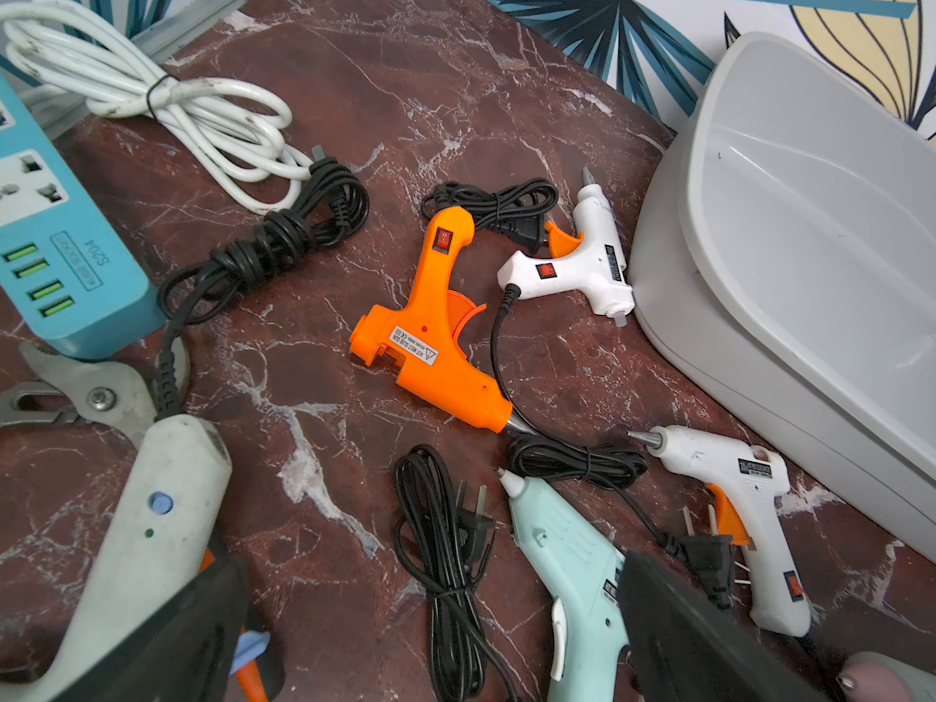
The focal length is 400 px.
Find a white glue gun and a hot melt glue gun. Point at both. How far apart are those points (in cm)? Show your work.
White glue gun: pixel (584, 265), depth ≈ 28.6 cm
Hot melt glue gun: pixel (577, 560), depth ≈ 21.1 cm
Difference across the image ≈ 16.4 cm
Depth difference = 28.6 − 21.1 = 7.5 cm
Straight-line distance = √(difference across the image² + depth difference²) = √(16.4² + 7.5²) = 18.0 cm
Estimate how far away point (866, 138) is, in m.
0.372
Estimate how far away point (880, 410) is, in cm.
21.5
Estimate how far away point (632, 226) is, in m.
0.350
